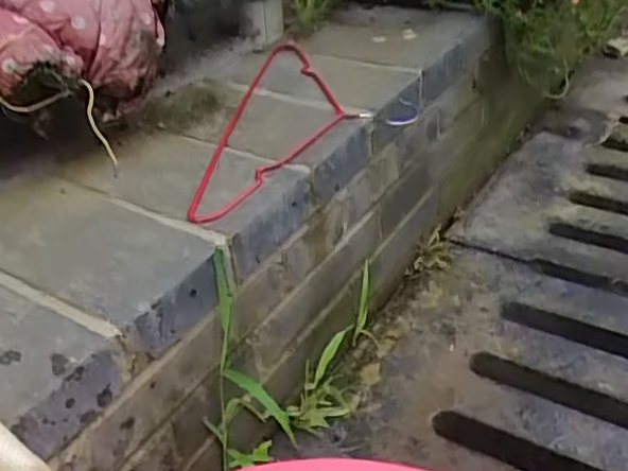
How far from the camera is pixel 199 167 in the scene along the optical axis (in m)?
0.641

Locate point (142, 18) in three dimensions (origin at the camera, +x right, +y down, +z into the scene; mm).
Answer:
(-161, -204, 632)

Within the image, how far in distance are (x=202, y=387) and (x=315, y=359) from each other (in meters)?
0.180

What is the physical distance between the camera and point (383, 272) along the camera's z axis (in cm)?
84.6

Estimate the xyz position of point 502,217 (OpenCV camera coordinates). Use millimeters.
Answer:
(286, -27, 1020)

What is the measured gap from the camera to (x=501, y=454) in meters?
0.700

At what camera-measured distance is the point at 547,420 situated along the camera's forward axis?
71.9 cm

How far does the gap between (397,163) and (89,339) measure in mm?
440

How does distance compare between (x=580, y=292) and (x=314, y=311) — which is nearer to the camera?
(x=314, y=311)

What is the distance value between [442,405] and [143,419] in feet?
1.183

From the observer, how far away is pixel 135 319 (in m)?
0.483

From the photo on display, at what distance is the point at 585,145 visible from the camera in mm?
1153

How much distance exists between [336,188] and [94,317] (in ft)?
0.943

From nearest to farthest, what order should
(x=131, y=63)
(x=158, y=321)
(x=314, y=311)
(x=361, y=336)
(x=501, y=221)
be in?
(x=158, y=321) < (x=131, y=63) < (x=314, y=311) < (x=361, y=336) < (x=501, y=221)

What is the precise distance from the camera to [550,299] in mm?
859

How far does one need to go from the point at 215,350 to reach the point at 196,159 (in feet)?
0.621

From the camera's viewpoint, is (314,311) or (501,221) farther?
(501,221)

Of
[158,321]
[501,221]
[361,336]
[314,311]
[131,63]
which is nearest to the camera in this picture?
[158,321]

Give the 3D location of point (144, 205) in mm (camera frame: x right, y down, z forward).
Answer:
(-151, -27, 601)

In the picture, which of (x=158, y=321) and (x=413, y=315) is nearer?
(x=158, y=321)

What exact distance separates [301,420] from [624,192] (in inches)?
25.68

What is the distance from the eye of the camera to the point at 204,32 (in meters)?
0.844

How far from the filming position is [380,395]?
76.3 cm
